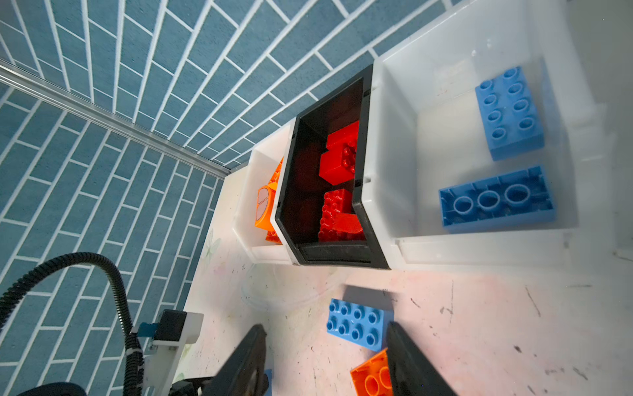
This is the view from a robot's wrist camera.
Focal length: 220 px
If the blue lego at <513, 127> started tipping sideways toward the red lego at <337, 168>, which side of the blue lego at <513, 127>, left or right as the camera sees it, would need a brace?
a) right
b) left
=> b)
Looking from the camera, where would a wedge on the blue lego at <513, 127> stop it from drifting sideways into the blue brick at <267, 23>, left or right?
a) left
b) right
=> a)
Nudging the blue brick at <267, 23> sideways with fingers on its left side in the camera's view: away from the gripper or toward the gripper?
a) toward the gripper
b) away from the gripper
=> a)
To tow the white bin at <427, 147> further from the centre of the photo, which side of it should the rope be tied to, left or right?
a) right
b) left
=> a)
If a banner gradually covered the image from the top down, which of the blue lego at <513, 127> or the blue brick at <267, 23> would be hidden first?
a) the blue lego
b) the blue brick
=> b)
